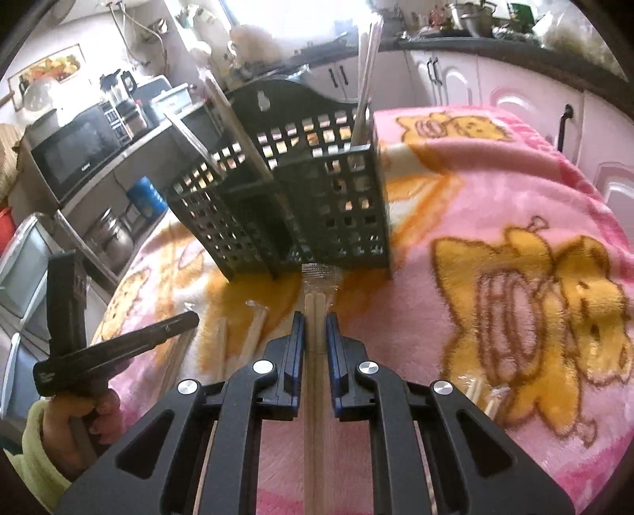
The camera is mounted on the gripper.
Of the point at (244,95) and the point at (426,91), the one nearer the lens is the point at (244,95).
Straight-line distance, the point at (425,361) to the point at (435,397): 9.0 cm.
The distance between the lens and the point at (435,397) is 5.9 cm.
